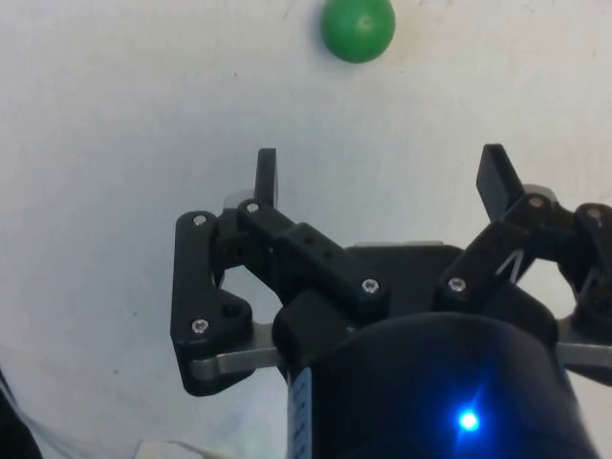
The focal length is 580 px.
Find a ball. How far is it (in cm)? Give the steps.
Location: (358, 26)
Edges: (320, 32), (394, 32)
Apparent size = 394 - 320 = 74 px
Actual size ≈ 4.2 cm
Depth = focal length * actual size / apparent size = 580 * 4.2 / 74 = 32.9 cm
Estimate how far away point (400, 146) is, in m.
0.409
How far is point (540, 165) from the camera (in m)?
0.409
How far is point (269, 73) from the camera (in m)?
0.386
